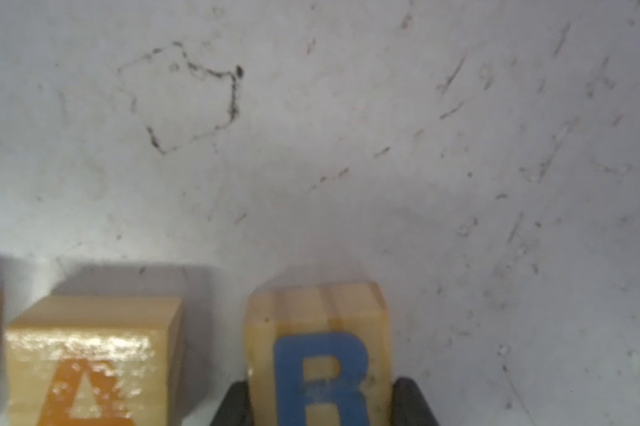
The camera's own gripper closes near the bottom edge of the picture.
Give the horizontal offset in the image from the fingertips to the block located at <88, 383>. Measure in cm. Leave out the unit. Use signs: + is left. 4.5
